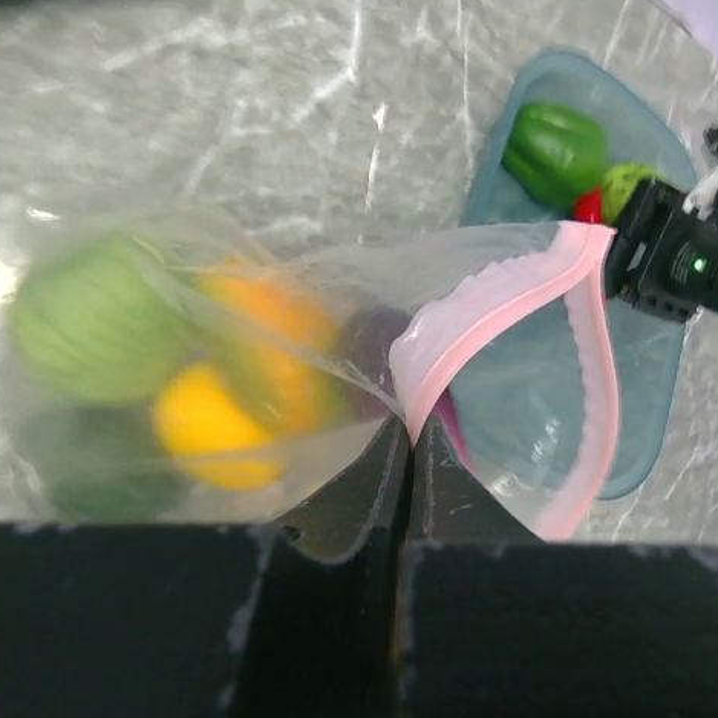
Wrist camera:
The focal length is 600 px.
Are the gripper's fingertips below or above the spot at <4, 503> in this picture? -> In the picture, the gripper's fingertips are above the spot at <4, 503>.
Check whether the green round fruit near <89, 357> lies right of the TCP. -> No.
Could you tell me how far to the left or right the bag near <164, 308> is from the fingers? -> Just about 15.9 centimeters left.
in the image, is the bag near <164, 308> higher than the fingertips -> Yes.
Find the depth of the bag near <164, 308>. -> Looks like 34.8 centimeters.
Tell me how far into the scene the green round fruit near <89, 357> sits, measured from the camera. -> Roughly 33.1 centimeters from the viewpoint.
